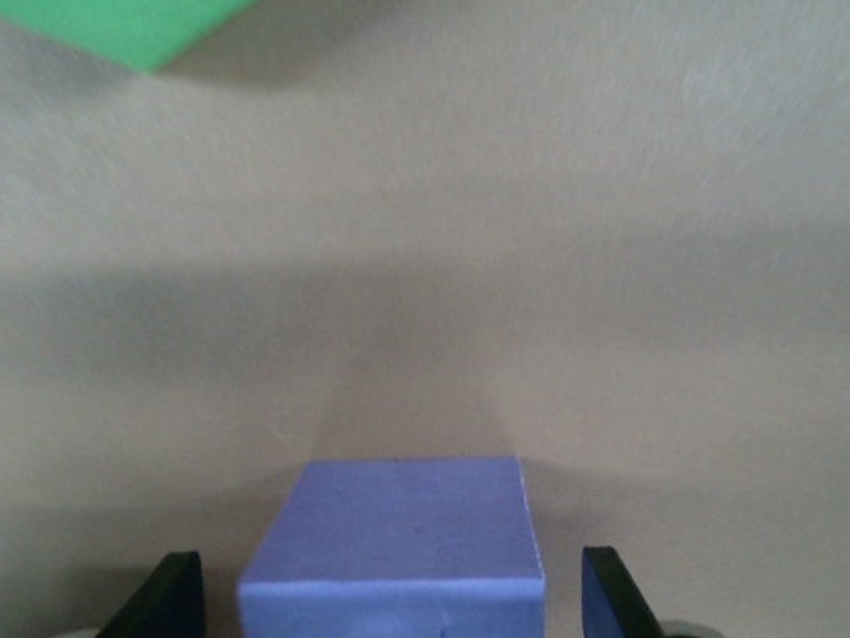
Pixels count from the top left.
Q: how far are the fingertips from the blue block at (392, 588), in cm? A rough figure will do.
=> 5 centimetres
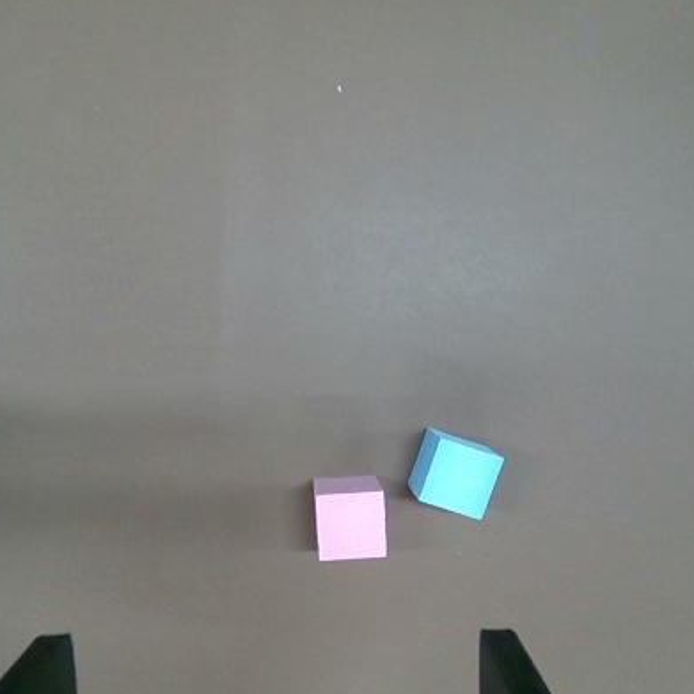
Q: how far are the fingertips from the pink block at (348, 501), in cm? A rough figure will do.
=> 44 centimetres
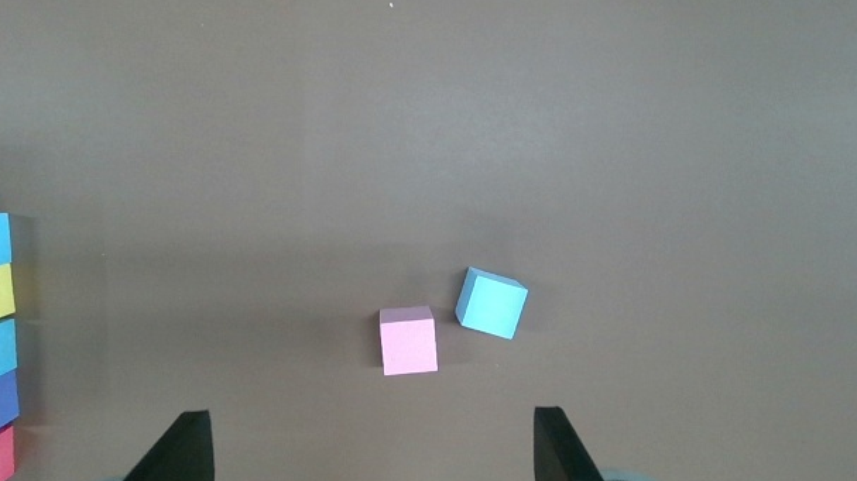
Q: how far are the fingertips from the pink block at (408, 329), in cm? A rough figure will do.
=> 45 centimetres
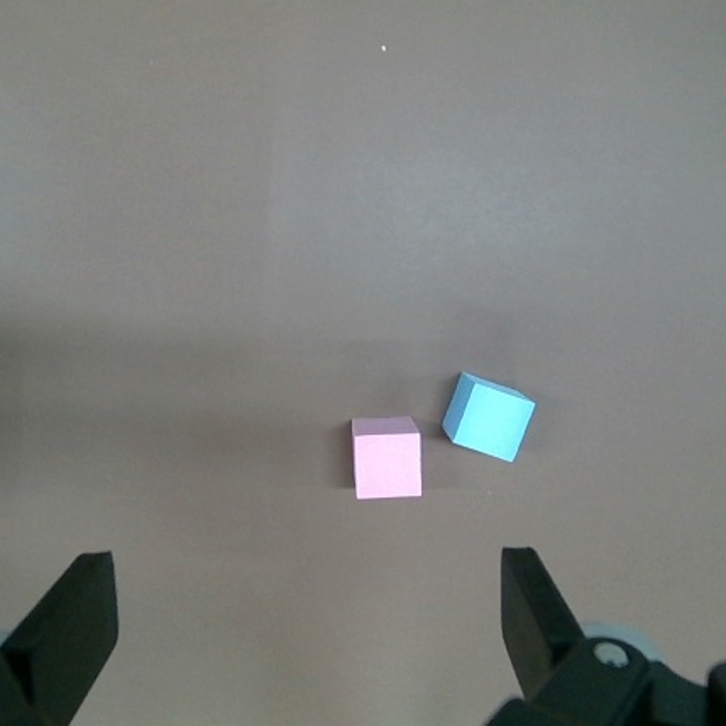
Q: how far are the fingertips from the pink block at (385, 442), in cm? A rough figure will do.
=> 44 centimetres
